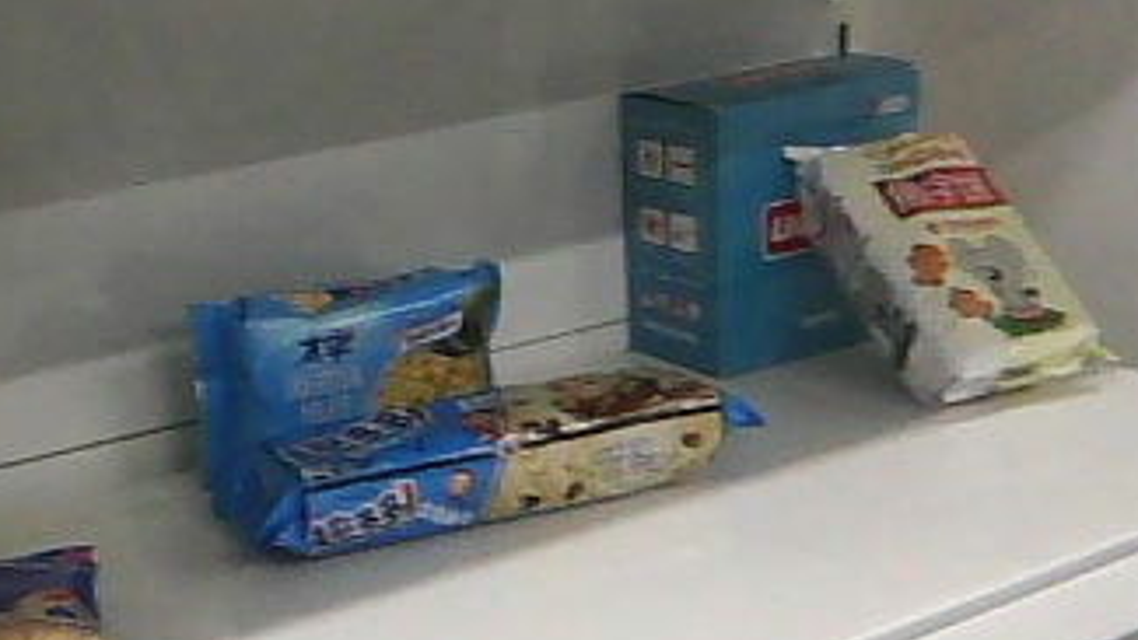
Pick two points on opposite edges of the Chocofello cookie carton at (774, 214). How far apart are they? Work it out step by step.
Actual span ≈ 16.1 cm
Edge pixels: (768, 64), (780, 361)
Apparent span = sqrt((780 - 768)^2 + (361 - 64)^2) = 297 px
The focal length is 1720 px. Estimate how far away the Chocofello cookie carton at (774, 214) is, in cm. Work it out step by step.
Distance = focal length * actual span / apparent span = 1720 * 16.1 / 297 = 93.2 cm
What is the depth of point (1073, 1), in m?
1.06
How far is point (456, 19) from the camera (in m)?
0.88
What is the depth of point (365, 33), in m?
0.85
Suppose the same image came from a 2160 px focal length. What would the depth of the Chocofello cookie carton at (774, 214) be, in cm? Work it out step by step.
Distance = focal length * actual span / apparent span = 2160 * 16.1 / 297 = 117.1 cm
